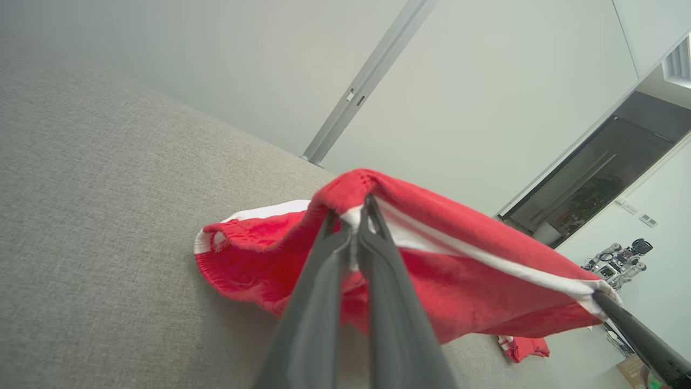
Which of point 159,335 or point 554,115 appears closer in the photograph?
point 159,335

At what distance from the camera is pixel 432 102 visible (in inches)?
34.80

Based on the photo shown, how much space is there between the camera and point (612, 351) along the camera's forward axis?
7.884ft

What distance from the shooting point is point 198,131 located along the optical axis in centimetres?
36.5

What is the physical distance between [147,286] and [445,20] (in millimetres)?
887

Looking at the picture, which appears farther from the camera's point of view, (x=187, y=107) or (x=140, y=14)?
(x=140, y=14)

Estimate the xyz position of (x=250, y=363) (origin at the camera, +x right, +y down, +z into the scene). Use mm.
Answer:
(-70, 131, 189)

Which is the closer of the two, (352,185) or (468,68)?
(352,185)

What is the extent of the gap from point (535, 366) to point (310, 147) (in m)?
0.757

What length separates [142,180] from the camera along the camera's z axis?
0.793 feet

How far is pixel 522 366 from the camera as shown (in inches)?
16.80

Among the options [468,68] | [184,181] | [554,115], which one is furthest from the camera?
[554,115]

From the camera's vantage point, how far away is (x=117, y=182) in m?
0.225

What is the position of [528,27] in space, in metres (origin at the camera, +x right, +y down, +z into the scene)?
(0.580, -0.499, 0.811)

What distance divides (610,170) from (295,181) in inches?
198.71

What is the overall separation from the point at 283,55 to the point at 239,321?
2.156ft

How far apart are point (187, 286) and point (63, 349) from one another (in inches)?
2.95

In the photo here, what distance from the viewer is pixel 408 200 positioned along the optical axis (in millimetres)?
107

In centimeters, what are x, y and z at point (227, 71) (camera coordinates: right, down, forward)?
(-30.1, -29.1, 66.8)

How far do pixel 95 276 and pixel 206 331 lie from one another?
3.22 inches

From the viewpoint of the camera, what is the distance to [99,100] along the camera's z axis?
29.0 cm

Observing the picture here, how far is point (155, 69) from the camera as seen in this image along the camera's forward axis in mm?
623

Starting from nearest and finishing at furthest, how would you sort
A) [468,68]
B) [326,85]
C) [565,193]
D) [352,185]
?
[352,185], [326,85], [468,68], [565,193]
